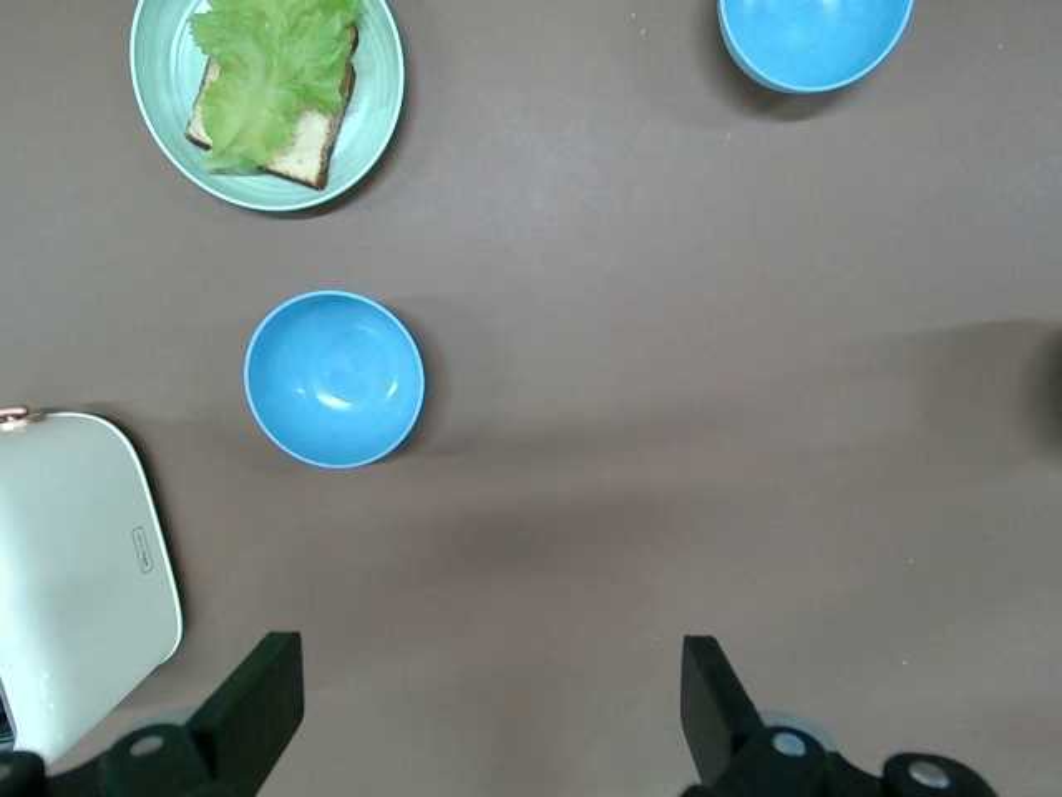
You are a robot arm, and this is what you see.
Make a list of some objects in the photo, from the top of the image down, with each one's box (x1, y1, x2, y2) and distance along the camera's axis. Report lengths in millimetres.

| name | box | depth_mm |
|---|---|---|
| blue bowl | [719, 0, 914, 93] | 479 |
| light green plate | [129, 0, 405, 211] | 479 |
| green lettuce leaf | [191, 0, 360, 171] | 460 |
| bread slice | [186, 25, 358, 191] | 484 |
| blue bowl | [244, 291, 425, 468] | 519 |
| white toaster | [0, 405, 183, 762] | 452 |

